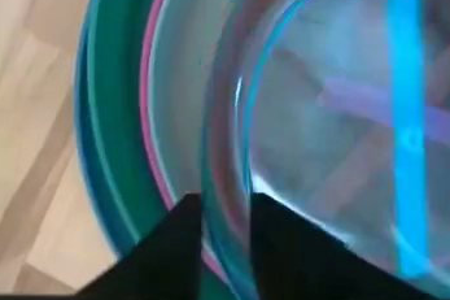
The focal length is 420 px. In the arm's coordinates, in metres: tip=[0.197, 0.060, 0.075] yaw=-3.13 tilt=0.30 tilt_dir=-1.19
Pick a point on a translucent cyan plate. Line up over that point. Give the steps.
Translucent cyan plate: pixel (402, 133)
Going straight down, the gripper lands at: (227, 166)
Offset right in the picture ≈ 0.067 m
Offset up in the picture ≈ 0.017 m
Picture right, in the arm's axes = (cos(yaw), sin(yaw)) = (cos(-3.13), sin(-3.13)) = (-1.000, -0.012)
Picture up, in the arm's axes = (-sin(yaw), cos(yaw)) = (0.012, -1.000)
Move = offset right × picture right + offset up × picture up = 0.067 × (-1.000, -0.012) + 0.017 × (0.012, -1.000) = (-0.067, -0.018) m
Goal = tip + move = (0.197, 0.060) + (-0.067, -0.018) = (0.130, 0.042) m
Length of the move = √((-0.067)² + (-0.018)²) = 0.069 m
Lined up already (within 0.02 m)? 0.069 ≥ 0.02, so no
